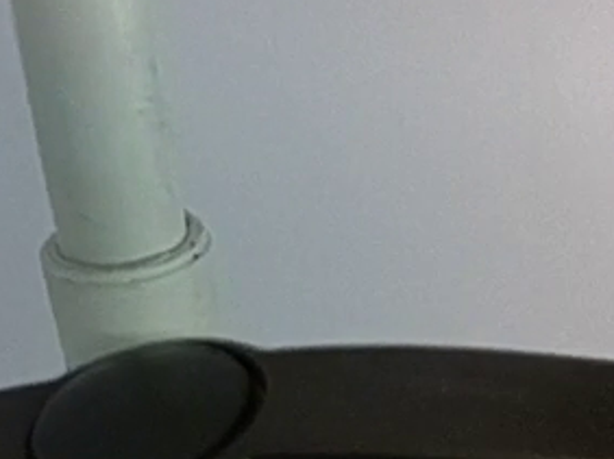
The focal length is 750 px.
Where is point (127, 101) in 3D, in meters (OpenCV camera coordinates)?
(-0.025, -0.018, 0.103)

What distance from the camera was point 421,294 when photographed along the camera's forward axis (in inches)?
21.03

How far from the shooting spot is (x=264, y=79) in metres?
0.46

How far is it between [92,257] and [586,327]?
0.56 meters

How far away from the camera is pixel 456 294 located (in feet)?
1.79

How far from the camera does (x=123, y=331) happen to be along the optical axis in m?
0.11

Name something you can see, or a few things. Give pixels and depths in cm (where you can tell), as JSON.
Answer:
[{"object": "white pipe", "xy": [88, 18], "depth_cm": 9.6}, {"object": "thin lever handle", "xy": [556, 420]}]

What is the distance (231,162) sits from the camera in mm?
461

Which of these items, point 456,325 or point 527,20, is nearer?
point 527,20

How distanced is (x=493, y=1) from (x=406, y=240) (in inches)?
6.99

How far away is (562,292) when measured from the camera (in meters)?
0.58

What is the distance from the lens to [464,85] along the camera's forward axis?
1.654ft

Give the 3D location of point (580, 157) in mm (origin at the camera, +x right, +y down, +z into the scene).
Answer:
(212, -57, 555)

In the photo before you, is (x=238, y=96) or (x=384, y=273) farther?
(x=384, y=273)

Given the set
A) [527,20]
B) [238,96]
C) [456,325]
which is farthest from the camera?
[456,325]

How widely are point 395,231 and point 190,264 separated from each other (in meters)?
0.41

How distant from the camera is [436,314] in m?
0.54

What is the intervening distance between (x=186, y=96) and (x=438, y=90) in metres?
0.17
